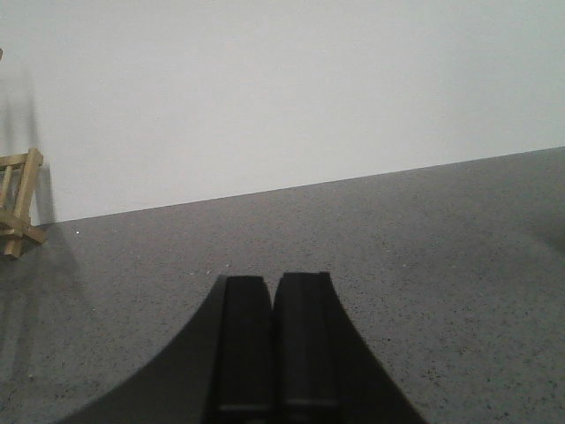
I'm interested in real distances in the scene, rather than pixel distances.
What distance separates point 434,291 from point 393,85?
399 mm

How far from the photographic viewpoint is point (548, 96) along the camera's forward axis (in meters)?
0.685

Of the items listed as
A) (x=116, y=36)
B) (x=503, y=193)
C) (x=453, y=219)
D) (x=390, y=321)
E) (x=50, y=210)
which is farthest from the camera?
(x=50, y=210)

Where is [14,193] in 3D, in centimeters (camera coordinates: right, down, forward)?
(-36.7, -0.1, 62.9)

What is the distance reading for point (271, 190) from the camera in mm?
711

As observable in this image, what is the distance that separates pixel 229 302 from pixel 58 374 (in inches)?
11.39

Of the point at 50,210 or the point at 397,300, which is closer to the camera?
the point at 397,300

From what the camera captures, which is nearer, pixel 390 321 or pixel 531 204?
pixel 390 321

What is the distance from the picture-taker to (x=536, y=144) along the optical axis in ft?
2.319

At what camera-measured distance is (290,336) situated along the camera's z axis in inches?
3.45

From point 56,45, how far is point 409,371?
0.624 m

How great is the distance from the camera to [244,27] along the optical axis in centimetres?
64.1

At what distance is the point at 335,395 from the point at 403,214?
48.4 cm

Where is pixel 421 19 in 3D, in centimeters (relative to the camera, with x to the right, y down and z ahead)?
(22.1, -25.7, 64.6)

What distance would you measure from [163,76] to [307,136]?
23.7cm

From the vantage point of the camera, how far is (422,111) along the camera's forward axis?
2.249 ft

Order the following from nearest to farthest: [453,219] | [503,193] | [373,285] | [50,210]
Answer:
1. [373,285]
2. [453,219]
3. [503,193]
4. [50,210]

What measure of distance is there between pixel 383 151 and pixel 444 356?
0.454 m

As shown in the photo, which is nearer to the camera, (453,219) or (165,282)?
(165,282)

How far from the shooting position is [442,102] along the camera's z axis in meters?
0.683

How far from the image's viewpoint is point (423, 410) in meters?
0.252

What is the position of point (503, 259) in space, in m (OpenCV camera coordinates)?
(0.211, 0.059, 0.399)

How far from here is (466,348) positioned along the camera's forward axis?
294mm
